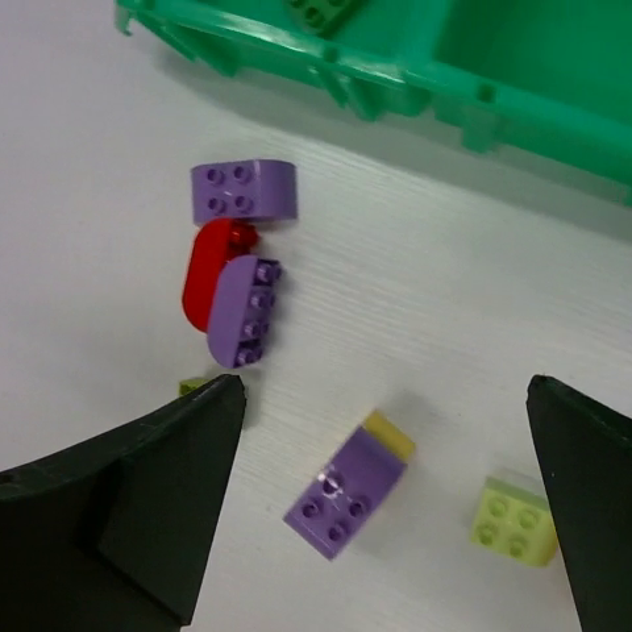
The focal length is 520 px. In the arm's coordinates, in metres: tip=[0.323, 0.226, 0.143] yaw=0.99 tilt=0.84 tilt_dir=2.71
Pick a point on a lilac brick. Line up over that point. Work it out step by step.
Lilac brick: pixel (358, 477)
Where the gripper would land: (428, 343)
Gap right in the image ~ -0.027 m
Gap up in the image ~ -0.059 m
Image right, in the arm's axes = (cos(yaw), sin(yaw)) = (cos(0.99), sin(0.99)) = (0.549, 0.836)
Image up, in the arm's axes = (-sin(yaw), cos(yaw)) = (-0.836, 0.549)
Move = gap right * image right + gap up * image up = -0.027 * (0.549, 0.836) + (-0.059) * (-0.836, 0.549) = (0.035, -0.055) m
New position = tip + move = (0.323, 0.226) + (0.035, -0.055) = (0.358, 0.171) m
Length of the move = sqrt(0.035**2 + (-0.055)**2) = 0.065 m
Lined up to begin with (within 0.02 m)? 0.065 >= 0.02, so no
